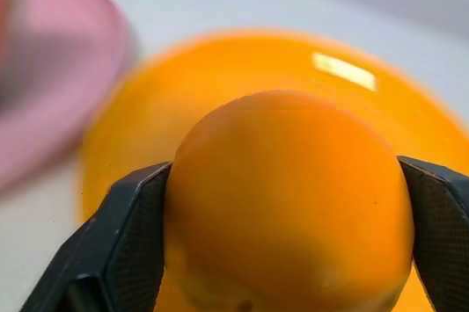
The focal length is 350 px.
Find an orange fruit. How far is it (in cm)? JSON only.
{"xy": [289, 228], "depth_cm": 7.0}
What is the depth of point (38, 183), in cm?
13.2
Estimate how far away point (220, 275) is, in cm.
7.2
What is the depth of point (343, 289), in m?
0.068
